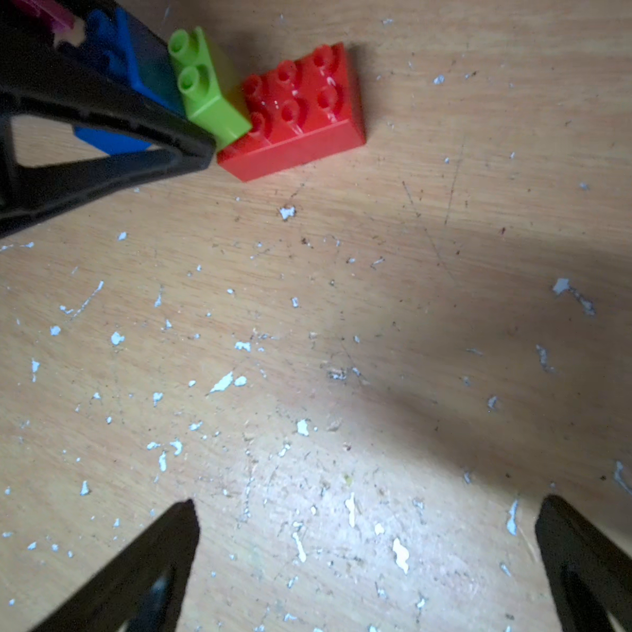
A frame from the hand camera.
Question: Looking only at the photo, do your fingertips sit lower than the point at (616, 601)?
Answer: no

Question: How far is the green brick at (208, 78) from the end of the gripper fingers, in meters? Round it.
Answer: 0.15 m

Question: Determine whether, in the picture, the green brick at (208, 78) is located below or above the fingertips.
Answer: above

